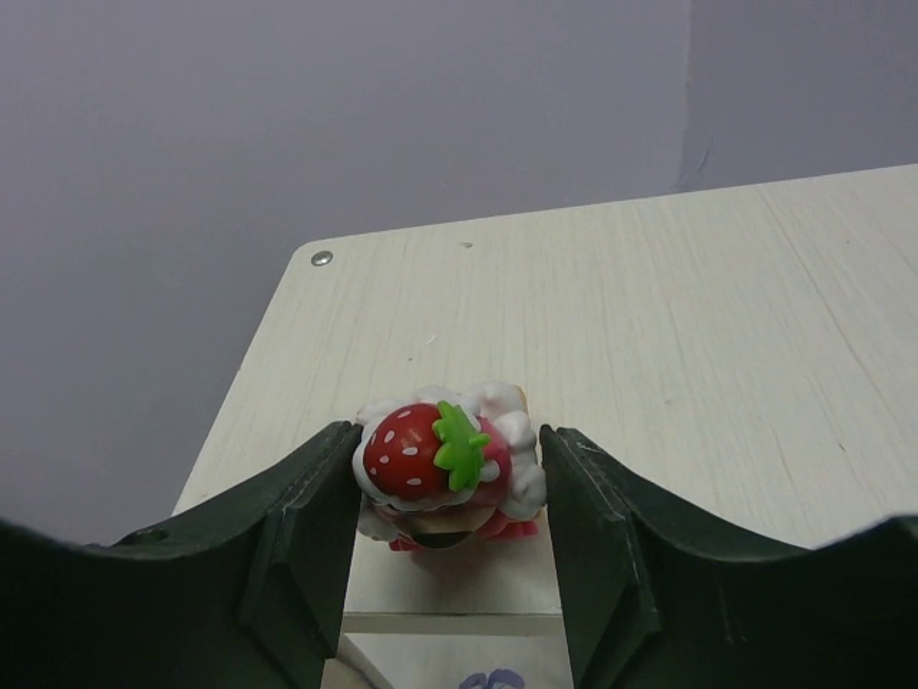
> Please say distance from gripper finger tip until the red strawberry-topped bear at (431, 447).
about 3.8 cm
